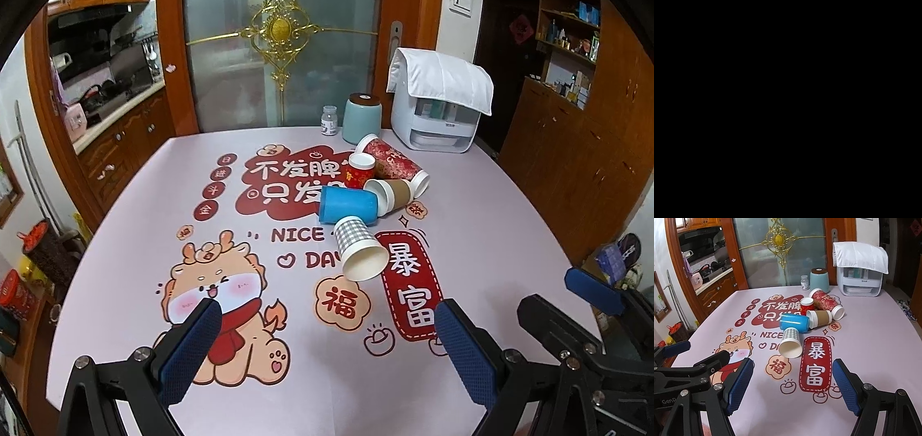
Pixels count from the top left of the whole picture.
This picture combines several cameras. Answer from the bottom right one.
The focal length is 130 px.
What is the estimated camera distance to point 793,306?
25.52 inches

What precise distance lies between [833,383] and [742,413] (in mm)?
269

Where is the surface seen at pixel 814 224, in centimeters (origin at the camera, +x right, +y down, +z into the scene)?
(15.5, -63.0, 59.3)

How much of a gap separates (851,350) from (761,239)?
84.1 centimetres

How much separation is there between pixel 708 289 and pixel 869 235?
1835mm

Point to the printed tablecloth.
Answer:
(881, 352)

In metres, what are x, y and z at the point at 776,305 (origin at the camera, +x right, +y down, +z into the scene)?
(-0.061, -0.117, 0.682)

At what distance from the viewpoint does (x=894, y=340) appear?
0.376 m

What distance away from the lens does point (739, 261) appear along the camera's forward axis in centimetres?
81.1

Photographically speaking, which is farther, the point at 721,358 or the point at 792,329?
the point at 792,329

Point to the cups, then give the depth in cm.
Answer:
(806, 320), 45.8 cm

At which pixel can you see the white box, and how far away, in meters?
[860, 283], 0.576 meters

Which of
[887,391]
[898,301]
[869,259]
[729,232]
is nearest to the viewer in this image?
[887,391]

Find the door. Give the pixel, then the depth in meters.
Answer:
[778,237], 0.681 meters

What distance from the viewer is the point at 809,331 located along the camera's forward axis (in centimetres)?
49.2

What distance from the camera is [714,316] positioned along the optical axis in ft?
2.351

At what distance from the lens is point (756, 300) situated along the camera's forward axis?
77.1cm

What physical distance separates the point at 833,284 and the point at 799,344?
0.600 meters

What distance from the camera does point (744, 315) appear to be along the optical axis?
2.134ft

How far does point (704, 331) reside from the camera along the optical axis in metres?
0.606

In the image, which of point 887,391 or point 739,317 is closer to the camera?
point 887,391
